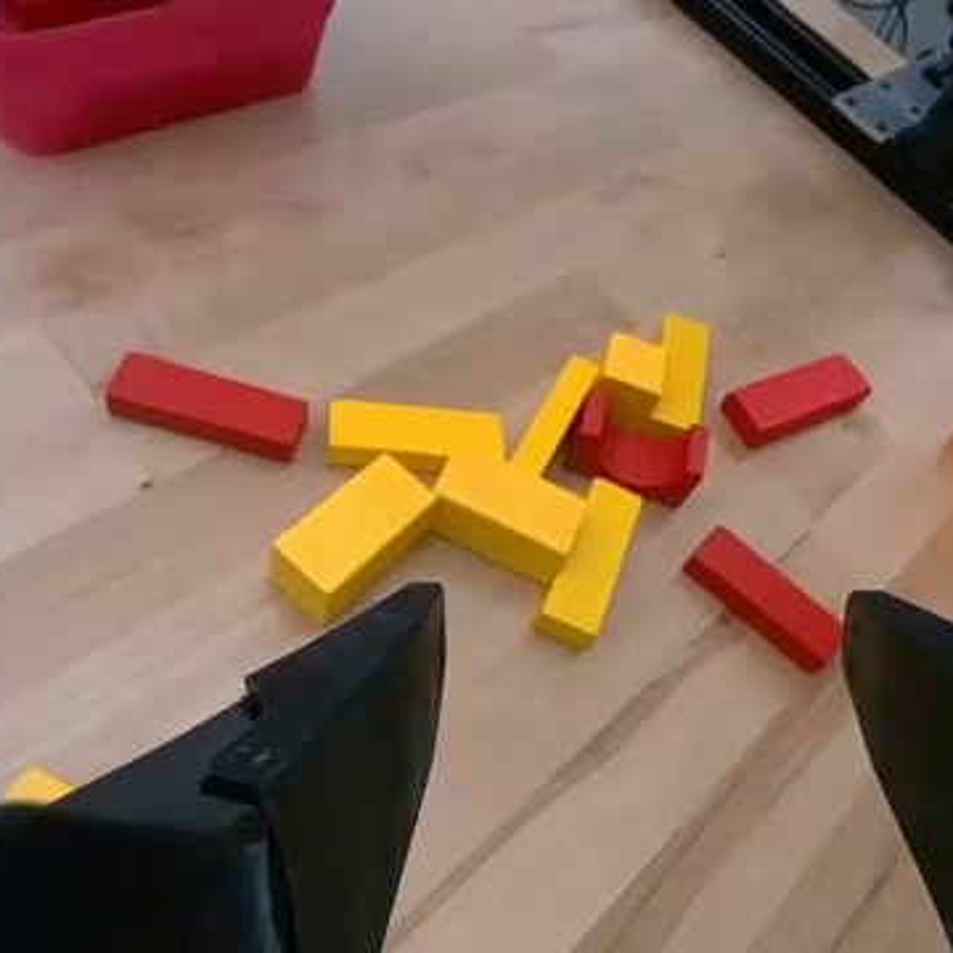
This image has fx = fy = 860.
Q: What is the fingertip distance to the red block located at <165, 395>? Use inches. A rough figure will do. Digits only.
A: 12
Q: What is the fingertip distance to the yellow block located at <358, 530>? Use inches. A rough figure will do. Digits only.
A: 9
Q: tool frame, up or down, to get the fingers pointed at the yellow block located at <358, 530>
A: down
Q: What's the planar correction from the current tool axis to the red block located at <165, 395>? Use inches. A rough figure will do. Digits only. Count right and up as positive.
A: -7, -1
